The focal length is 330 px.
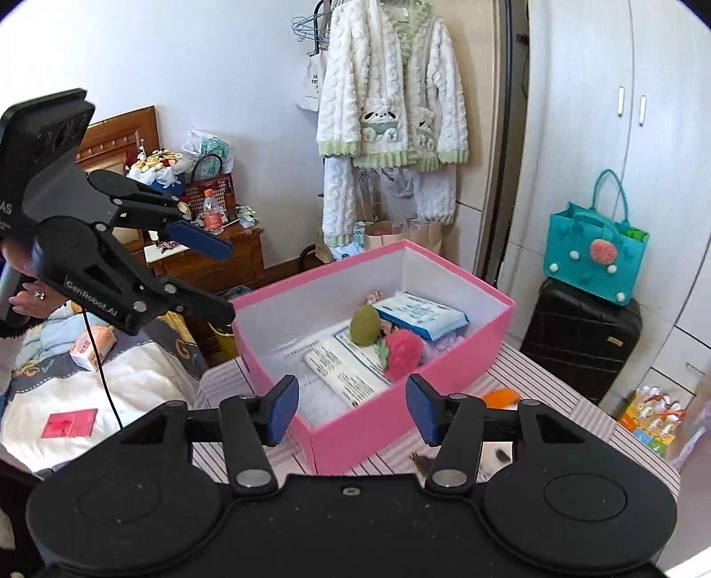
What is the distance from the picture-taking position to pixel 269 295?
40.4 cm

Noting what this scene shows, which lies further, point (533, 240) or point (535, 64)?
point (533, 240)

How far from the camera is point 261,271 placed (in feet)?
4.35

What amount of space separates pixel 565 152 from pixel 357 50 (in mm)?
723

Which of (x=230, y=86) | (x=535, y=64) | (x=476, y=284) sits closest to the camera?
(x=476, y=284)

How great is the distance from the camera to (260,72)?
1187mm

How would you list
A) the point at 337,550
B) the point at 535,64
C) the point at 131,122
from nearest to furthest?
the point at 337,550, the point at 535,64, the point at 131,122

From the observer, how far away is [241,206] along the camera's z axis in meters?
1.36

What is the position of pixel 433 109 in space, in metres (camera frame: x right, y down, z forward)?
(0.301, -0.724, 1.020)

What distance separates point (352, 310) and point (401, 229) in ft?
3.02

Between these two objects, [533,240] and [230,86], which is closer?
[533,240]

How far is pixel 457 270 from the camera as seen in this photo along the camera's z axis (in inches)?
17.17

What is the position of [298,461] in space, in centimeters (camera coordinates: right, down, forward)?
(-5.6, 16.5, 33.1)

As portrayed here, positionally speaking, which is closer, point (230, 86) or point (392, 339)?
point (392, 339)

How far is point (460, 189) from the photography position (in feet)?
4.23

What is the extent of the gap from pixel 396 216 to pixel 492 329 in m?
1.30

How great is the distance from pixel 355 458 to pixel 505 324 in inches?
9.45

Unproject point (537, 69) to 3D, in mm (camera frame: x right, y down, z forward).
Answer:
(596, -763, 721)

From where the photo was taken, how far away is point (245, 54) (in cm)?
110.0

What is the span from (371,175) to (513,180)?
0.76 meters

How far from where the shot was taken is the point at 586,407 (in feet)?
1.19

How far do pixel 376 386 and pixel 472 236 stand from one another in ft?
3.80

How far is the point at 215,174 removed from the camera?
49.28 inches
